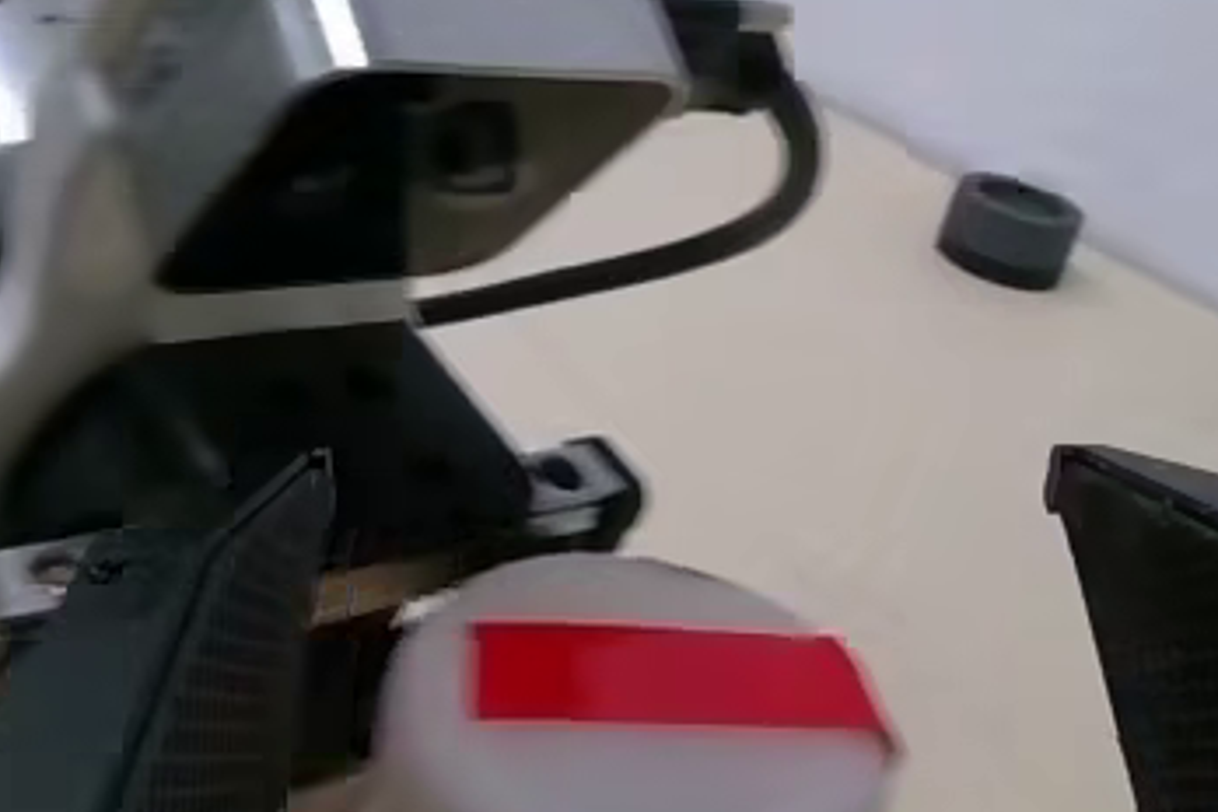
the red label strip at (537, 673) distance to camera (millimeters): 102
